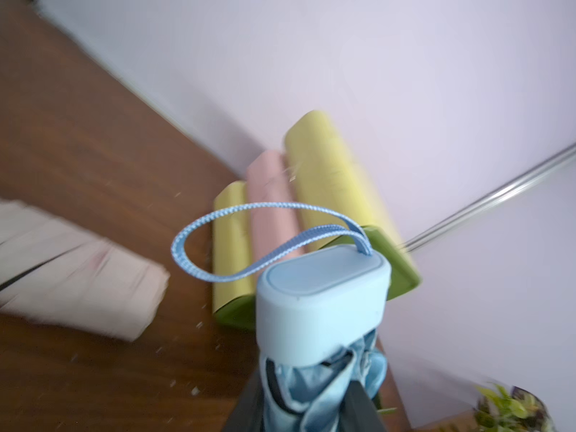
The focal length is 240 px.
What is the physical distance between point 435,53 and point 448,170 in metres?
0.315

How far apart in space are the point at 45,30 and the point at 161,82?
148 mm

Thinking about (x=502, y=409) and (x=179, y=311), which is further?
(x=502, y=409)

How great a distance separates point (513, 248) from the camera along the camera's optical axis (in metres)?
0.676

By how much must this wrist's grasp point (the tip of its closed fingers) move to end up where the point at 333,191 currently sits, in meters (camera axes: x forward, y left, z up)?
(0.142, -0.041, 0.078)

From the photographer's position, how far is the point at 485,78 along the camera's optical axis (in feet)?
1.730

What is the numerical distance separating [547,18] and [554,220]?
477 mm

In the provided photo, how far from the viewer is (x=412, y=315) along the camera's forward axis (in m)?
0.750

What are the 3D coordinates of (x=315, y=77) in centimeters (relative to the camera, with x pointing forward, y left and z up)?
(49.2, -5.5, 25.1)

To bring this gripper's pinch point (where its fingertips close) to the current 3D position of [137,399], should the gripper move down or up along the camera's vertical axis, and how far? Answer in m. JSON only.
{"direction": "down", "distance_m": 0.086}

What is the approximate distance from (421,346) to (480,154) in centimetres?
53.9

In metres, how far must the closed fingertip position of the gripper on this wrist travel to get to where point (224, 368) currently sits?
0.228

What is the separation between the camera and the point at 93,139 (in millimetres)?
315

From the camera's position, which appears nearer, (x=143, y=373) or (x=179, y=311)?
(x=143, y=373)

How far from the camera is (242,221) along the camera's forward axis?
1.073 ft

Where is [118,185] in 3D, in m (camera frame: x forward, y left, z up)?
(0.305, 0.205, 0.033)

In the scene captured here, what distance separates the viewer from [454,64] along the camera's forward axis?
502 millimetres

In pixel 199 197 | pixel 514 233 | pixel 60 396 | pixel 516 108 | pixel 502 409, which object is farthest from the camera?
pixel 514 233

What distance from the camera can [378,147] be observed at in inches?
23.98

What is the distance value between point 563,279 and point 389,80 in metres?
0.642

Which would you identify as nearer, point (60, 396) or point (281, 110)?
point (60, 396)

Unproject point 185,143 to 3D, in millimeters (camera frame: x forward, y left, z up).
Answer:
(469, 191, 123)

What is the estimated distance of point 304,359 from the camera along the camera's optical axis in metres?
0.063

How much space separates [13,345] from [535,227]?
1.030m

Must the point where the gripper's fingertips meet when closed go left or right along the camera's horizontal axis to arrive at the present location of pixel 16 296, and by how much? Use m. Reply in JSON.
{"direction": "left", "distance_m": 0.176}

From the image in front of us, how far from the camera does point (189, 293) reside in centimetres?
29.6

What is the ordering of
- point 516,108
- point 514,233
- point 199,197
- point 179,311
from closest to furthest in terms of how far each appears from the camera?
point 179,311 < point 199,197 < point 516,108 < point 514,233
